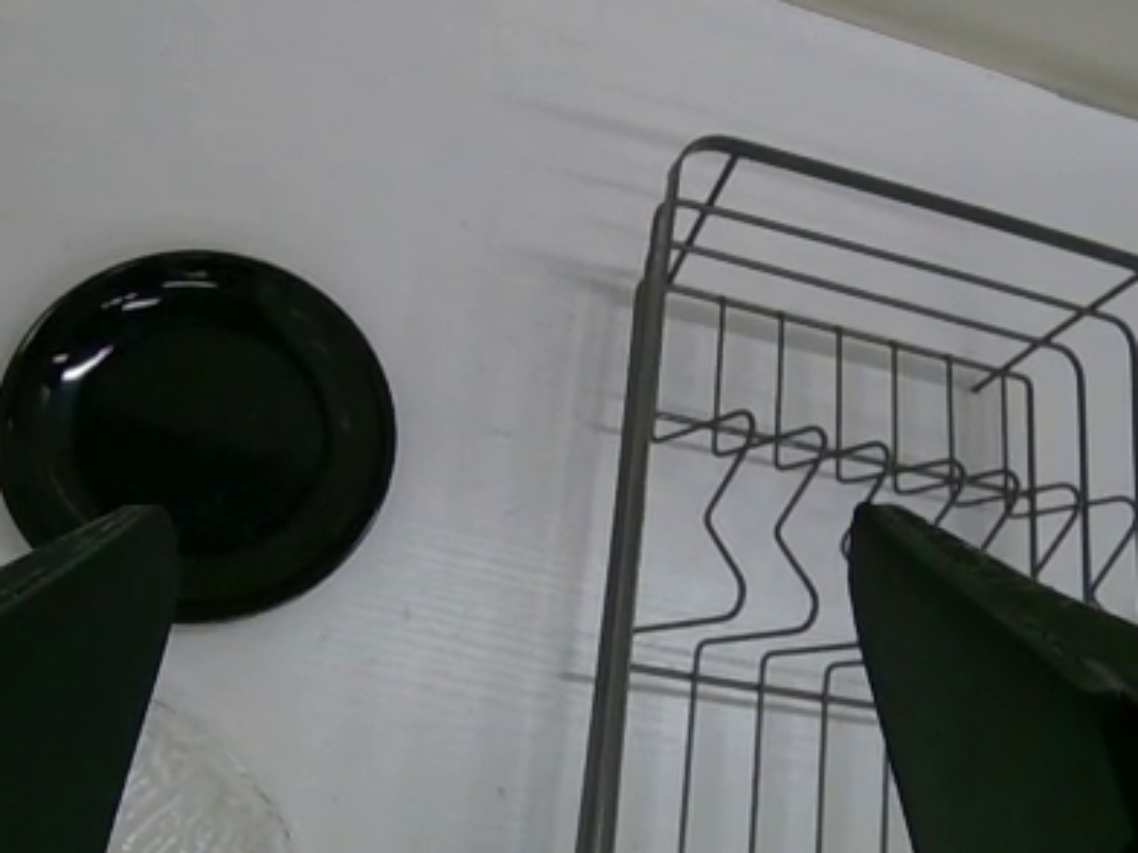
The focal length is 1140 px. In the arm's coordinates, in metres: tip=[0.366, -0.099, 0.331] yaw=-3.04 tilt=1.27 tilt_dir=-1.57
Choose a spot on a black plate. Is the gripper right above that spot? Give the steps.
Black plate: pixel (195, 433)
Going straight down, the gripper lands at: (287, 730)
Offset right in the picture ≈ -0.045 m
Offset up in the picture ≈ 0.111 m
Picture right, in the arm's axes = (cos(yaw), sin(yaw)) = (cos(-3.04), sin(-3.04)) = (-0.995, -0.101)
Picture up, in the arm's axes = (-sin(yaw), cos(yaw)) = (0.101, -0.995)
Move = offset right × picture right + offset up × picture up = -0.045 × (-0.995, -0.101) + 0.111 × (0.101, -0.995) = (0.056, -0.106) m
Goal = tip + move = (0.366, -0.099) + (0.056, -0.106) = (0.422, -0.205) m
Distance to move = √(0.056² + (-0.106)²) = 0.120 m
Lined up (within 0.02 m)? 0.120 ≥ 0.02, so no
